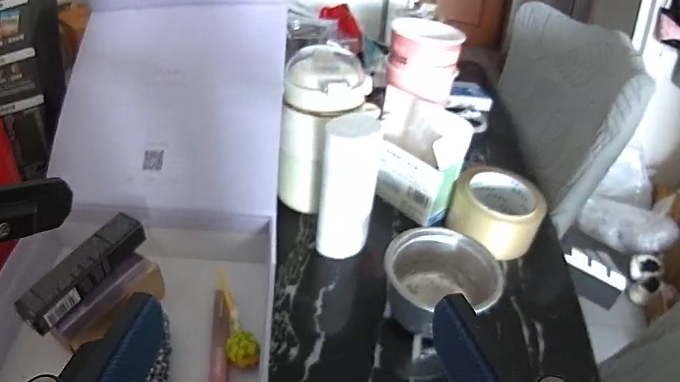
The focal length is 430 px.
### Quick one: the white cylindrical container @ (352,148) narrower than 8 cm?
yes

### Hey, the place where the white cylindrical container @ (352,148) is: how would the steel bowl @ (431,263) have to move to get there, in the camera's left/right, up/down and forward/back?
7.5 cm to the left, then 9.8 cm up, then 2.9 cm back

